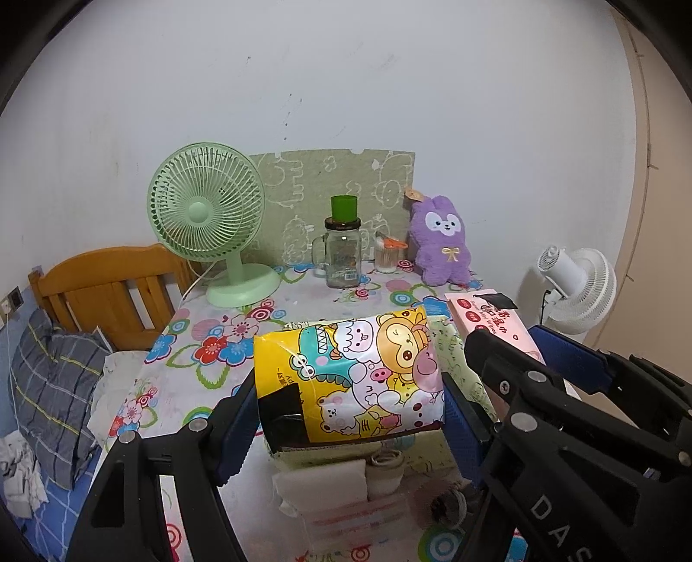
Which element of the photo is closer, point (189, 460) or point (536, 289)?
point (189, 460)

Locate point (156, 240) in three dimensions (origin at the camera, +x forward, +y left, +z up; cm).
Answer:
(57.2, 52.2, 16.8)

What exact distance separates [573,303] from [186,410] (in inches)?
37.06

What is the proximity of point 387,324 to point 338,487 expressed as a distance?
0.485ft

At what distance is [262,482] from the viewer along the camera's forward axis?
224 mm

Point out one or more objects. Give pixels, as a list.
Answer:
- wooden headboard [107,281]
- grey checked pillow [51,389]

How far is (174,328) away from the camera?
44.1 centimetres

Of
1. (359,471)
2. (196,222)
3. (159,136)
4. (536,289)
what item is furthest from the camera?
(536,289)

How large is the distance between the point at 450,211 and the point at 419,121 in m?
0.23

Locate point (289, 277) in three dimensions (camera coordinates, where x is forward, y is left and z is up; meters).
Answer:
(0.611, 0.139, 0.058)

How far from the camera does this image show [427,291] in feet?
1.80

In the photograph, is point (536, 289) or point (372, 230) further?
point (536, 289)

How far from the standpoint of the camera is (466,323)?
124 mm

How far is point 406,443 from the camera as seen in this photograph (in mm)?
177

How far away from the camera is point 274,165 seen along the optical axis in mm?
538

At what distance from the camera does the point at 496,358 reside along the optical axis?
9.2 centimetres

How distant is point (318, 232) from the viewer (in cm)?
63.8

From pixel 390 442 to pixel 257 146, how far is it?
0.61 metres
